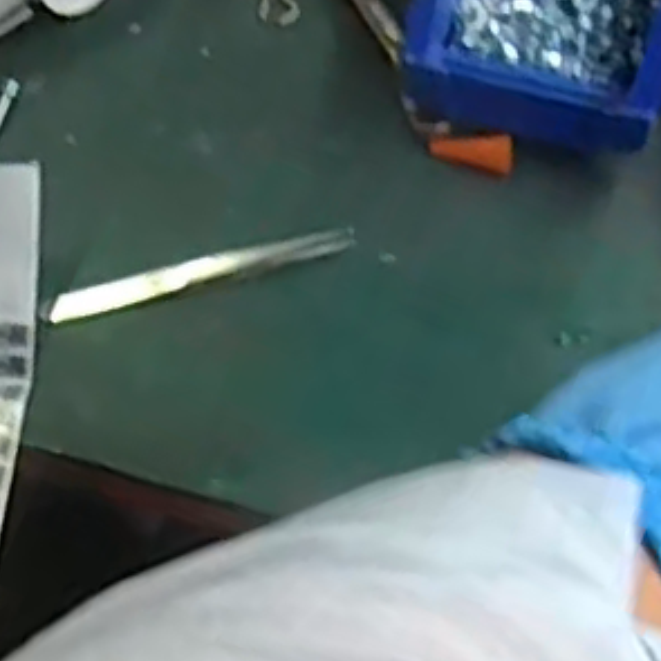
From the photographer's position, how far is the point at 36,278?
0.496m

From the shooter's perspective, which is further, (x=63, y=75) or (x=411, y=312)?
(x=63, y=75)

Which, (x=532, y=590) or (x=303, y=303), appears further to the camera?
(x=303, y=303)

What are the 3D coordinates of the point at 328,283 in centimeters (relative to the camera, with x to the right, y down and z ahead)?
(-0.1, -1.9, 50.4)

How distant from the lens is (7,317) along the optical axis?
1.619ft

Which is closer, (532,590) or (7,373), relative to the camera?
(532,590)

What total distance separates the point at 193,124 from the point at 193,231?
0.055m

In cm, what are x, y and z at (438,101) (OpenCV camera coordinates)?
(4.3, -9.1, 51.4)

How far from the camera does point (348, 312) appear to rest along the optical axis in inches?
19.58

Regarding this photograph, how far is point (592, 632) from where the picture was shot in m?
0.179

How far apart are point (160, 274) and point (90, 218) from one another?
0.046m

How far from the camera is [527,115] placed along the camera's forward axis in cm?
51.1

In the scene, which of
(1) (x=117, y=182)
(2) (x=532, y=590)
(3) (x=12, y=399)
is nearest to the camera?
(2) (x=532, y=590)

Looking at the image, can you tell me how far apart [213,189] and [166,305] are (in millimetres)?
67

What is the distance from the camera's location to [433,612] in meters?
0.174

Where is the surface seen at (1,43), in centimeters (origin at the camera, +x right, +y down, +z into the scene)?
(-15.2, -13.2, 57.4)

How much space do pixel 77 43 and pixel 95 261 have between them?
0.388ft

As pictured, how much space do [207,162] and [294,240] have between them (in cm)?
6.5

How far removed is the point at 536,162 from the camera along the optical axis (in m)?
0.532

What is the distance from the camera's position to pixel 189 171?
544 millimetres

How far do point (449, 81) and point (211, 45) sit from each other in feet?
0.409

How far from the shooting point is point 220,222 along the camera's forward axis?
532 mm

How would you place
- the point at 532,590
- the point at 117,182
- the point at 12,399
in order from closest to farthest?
the point at 532,590 < the point at 12,399 < the point at 117,182
